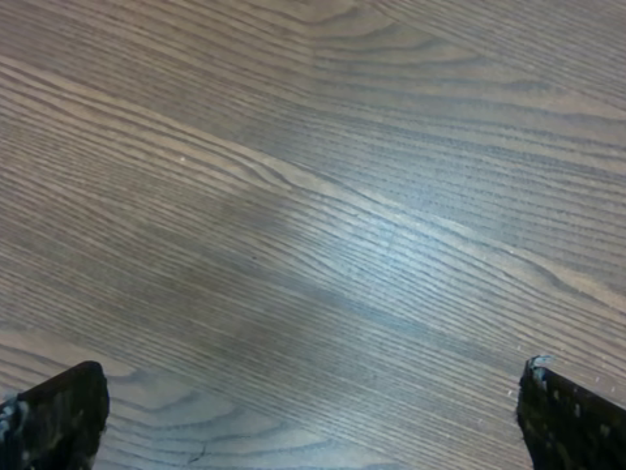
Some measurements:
A string stretched from the surface at column 322, row 116 to the surface at column 232, row 69 would measure 6.9 cm.
The distance between the lens and the surface at column 214, row 368 is 27.6 cm.
The depth of the surface at column 234, row 366 is 27.6 cm.
